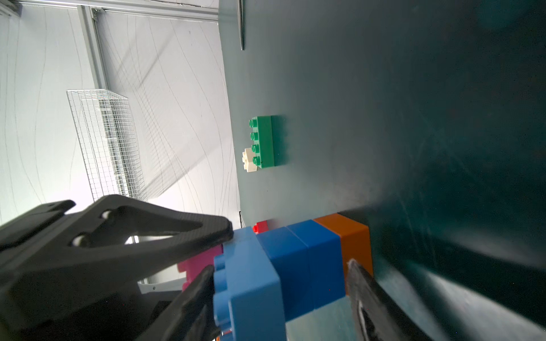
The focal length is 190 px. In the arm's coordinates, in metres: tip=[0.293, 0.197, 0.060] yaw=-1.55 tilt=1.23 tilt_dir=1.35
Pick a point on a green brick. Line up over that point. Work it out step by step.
Green brick: at (265, 141)
Going straight down, the gripper lands at: (363, 252)
Gap right in the image ≈ -0.165 m
Gap up in the image ≈ 0.043 m
Image right, in the arm's axes = (cos(yaw), sin(yaw)) = (cos(-1.55), sin(-1.55)) = (0.021, -1.000)
Image up, in the arm's axes = (-sin(yaw), cos(yaw)) = (1.000, 0.021)
Move = gap right × image right + gap up × image up = -0.165 × (0.021, -1.000) + 0.043 × (1.000, 0.021) = (0.040, 0.166) m
Goal = tip + move = (0.293, 0.197) + (0.040, 0.166) = (0.333, 0.363) m
Distance to move = √(0.040² + 0.166²) = 0.171 m
Already lined up (within 0.02 m)? 0.171 ≥ 0.02, so no
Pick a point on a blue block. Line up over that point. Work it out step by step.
Blue block: at (310, 259)
Going straight down, the gripper lands at: (363, 252)
Gap right in the image ≈ 0.007 m (as if seen from straight overhead; perspective puts the point's pixel left of the landing spot)
Gap up in the image ≈ 0.011 m (as if seen from straight overhead; perspective puts the point's pixel below the landing spot)
Image right, in the arm's axes = (cos(yaw), sin(yaw)) = (cos(-1.55), sin(-1.55)) = (0.021, -1.000)
Image up, in the arm's axes = (-sin(yaw), cos(yaw)) = (1.000, 0.021)
Move = gap right × image right + gap up × image up = 0.007 × (0.021, -1.000) + 0.011 × (1.000, 0.021) = (0.011, -0.007) m
Goal = tip + move = (0.293, 0.197) + (0.011, -0.007) = (0.304, 0.190) m
Distance to move = √(0.011² + (-0.007)²) = 0.013 m
Already lined up (within 0.02 m)? 0.013 < 0.02, so yes
